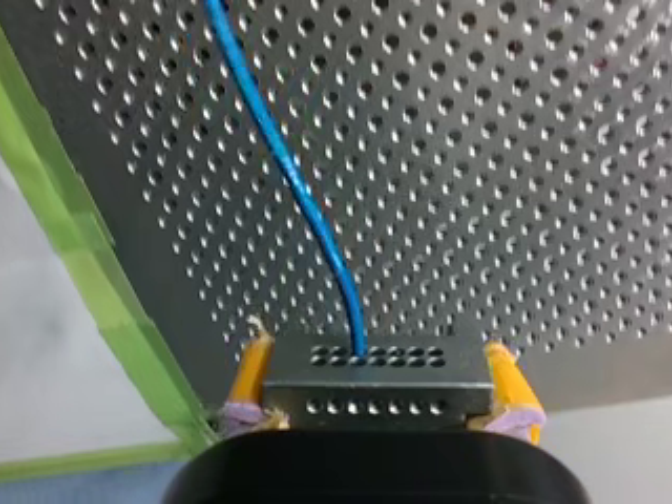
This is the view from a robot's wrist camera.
Pixel (x=32, y=412) and the grey perforated connector at pixel (x=379, y=385): which is further from the camera? Format: JSON
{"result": "pixel (x=32, y=412)"}
Pixel (x=551, y=202) and pixel (x=80, y=381): which is further from the camera? Format: JSON
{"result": "pixel (x=80, y=381)"}
Pixel (x=511, y=250) and pixel (x=557, y=393): which is further from the camera? Format: JSON
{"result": "pixel (x=557, y=393)"}
